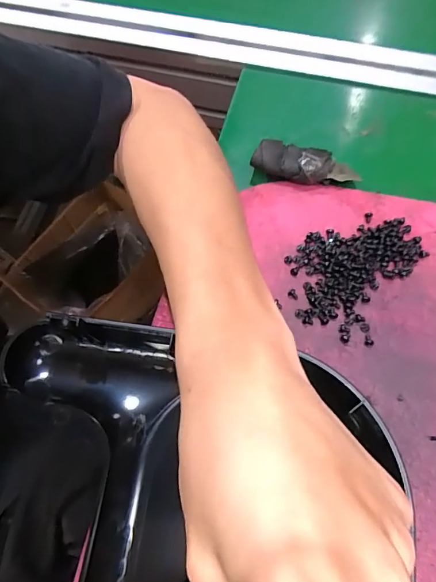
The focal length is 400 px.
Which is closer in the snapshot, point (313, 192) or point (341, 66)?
point (313, 192)

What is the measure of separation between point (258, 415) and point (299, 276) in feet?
0.442

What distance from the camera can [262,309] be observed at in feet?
0.571

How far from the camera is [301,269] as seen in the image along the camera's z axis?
25.6 cm

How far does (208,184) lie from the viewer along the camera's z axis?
21.5 centimetres

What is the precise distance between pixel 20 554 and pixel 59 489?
0.064 metres

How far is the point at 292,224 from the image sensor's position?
26.7 cm

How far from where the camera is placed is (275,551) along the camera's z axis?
10.5 cm

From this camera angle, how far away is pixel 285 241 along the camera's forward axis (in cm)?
26.3

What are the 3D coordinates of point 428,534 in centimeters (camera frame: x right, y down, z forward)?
(10.8, 12.5, 20.7)

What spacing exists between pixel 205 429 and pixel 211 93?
32.1 centimetres

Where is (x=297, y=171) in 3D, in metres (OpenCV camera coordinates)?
(0.053, -0.080, 0.268)

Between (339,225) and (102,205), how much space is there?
0.863 m

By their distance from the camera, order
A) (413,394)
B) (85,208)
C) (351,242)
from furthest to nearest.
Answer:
(85,208)
(351,242)
(413,394)

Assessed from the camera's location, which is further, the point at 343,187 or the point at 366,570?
the point at 343,187

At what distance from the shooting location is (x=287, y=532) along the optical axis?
0.354 feet

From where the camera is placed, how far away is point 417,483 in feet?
0.707

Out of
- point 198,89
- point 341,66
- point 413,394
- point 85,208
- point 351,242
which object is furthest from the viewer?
point 85,208

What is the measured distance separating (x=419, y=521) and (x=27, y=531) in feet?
1.089

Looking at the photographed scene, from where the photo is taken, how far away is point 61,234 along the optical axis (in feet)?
3.143

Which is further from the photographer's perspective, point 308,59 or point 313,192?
point 308,59

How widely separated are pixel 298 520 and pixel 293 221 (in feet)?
0.637

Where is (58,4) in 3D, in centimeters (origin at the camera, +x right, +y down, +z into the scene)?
(-14.4, -25.8, 36.4)
